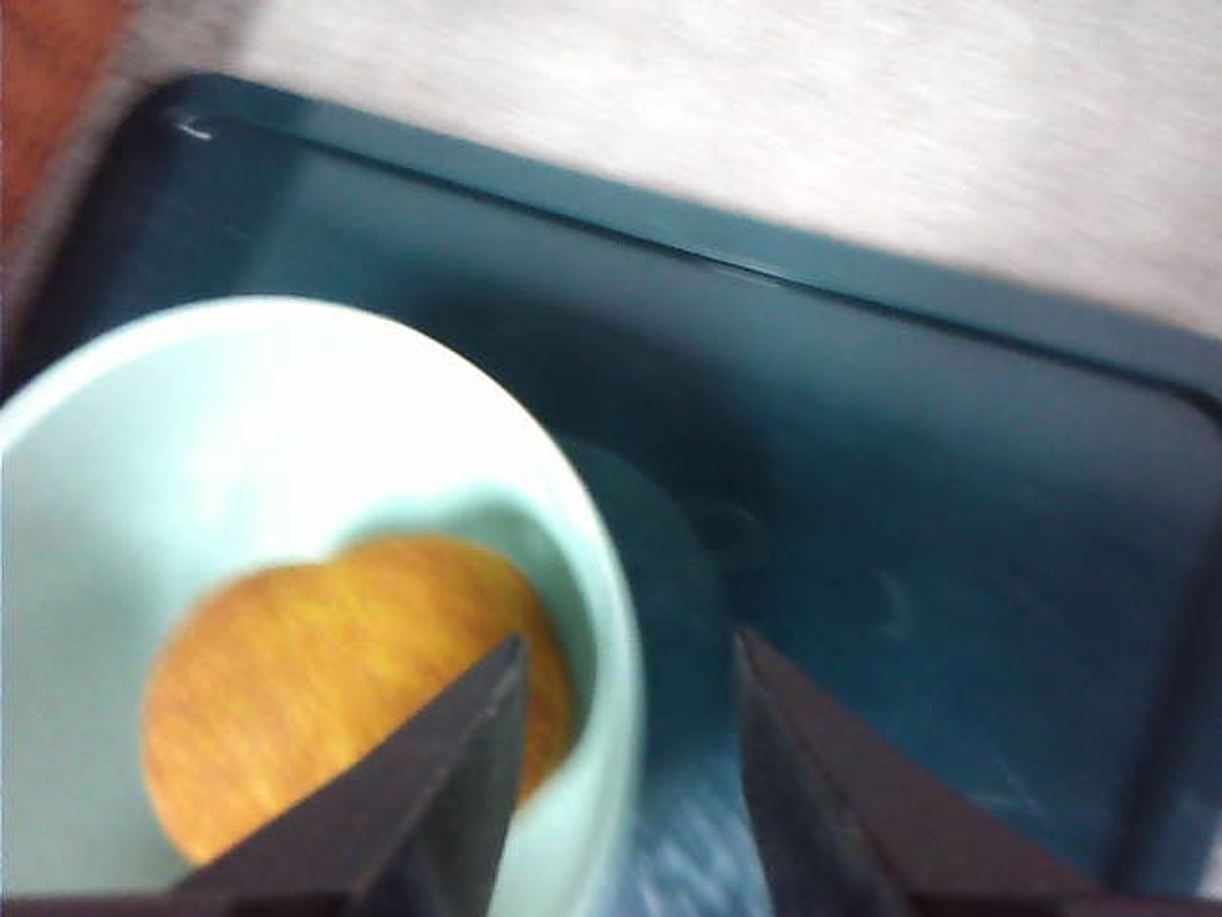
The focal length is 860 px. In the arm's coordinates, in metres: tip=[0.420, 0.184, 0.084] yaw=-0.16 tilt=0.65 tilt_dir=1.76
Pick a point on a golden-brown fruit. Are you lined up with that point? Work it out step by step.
Golden-brown fruit: pixel (294, 667)
Where the gripper would land if lowered straight down: (633, 663)
Error right in the picture ~ -0.051 m
Error up in the picture ~ -0.001 m
Picture right, in the arm's axes = (cos(yaw), sin(yaw)) = (cos(-0.16), sin(-0.16)) = (0.987, -0.159)
Picture up, in the arm's axes = (-sin(yaw), cos(yaw)) = (0.159, 0.987)
Move = error right * picture right + error up * picture up = -0.051 * (0.987, -0.159) + (-0.001) * (0.159, 0.987) = (-0.050, 0.007) m
Target = tip + move = (0.420, 0.184) + (-0.050, 0.007) = (0.370, 0.191) m
Length of the move = sqrt((-0.050)**2 + 0.007**2) = 0.050 m
Lined up (within 0.02 m)? 0.050 >= 0.02, so no
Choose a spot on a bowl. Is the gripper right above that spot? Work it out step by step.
Bowl: pixel (222, 438)
Where the gripper would land if lowered straight down: (633, 663)
Error right in the picture ~ -0.077 m
Error up in the picture ~ 0.038 m
Picture right, in the arm's axes = (cos(yaw), sin(yaw)) = (cos(-0.16), sin(-0.16)) = (0.987, -0.159)
Picture up, in the arm's axes = (-sin(yaw), cos(yaw)) = (0.159, 0.987)
Move = error right * picture right + error up * picture up = -0.077 * (0.987, -0.159) + 0.038 * (0.159, 0.987) = (-0.070, 0.050) m
Target = tip + move = (0.420, 0.184) + (-0.070, 0.050) = (0.350, 0.234) m
Length of the move = sqrt((-0.070)**2 + 0.050**2) = 0.086 m
Lined up (within 0.02 m)? 0.086 >= 0.02, so no
